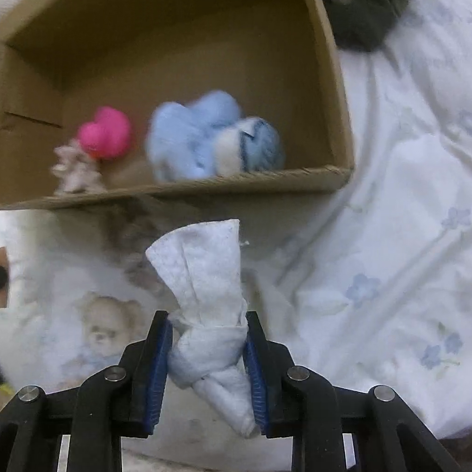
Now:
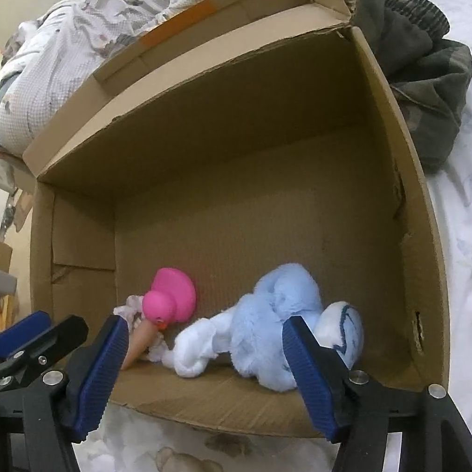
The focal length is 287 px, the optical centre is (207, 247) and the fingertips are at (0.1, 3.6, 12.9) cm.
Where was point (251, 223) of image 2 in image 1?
[187, 71]
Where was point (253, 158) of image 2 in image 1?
[197, 22]
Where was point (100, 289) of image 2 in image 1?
[45, 139]
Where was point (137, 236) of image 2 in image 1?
[84, 93]
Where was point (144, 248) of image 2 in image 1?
[89, 102]
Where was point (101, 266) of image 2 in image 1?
[49, 120]
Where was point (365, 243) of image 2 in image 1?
[290, 83]
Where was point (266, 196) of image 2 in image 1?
[203, 50]
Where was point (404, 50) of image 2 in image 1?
out of view
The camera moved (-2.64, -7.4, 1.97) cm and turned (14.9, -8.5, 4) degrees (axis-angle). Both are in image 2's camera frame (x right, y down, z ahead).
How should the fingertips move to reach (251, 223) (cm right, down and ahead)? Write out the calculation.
Same point in image 1: (187, 71)
Lens distortion: too large to triangulate
Estimated depth ≈ 22.6 cm
Right of the camera = (x - centre x) × depth / focal length = (251 - 207) × 22.6 / 287 = 3.5 cm
Down from the camera = (y - centre y) × depth / focal length = (223 - 247) × 22.6 / 287 = -1.9 cm
From the fingertips = (right, down, depth) - fingertips = (3.5, -1.9, 22.6) - (0.1, 3.6, 12.9) = (3.4, -5.5, 9.7) cm
Would closing now pinch that exact spot? no
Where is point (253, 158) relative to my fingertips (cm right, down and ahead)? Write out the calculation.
Same point in image 1: (197, 22)
Lens distortion: too large to triangulate
Estimated depth ≈ 23.2 cm
Right of the camera ≈ 3.9 cm
Down from the camera ≈ -7.6 cm
From the fingertips = (right, down, depth) - fingertips = (3.9, -7.6, 23.2) - (0.1, 3.6, 12.9) = (3.8, -11.2, 10.3) cm
Would closing now pinch that exact spot? no
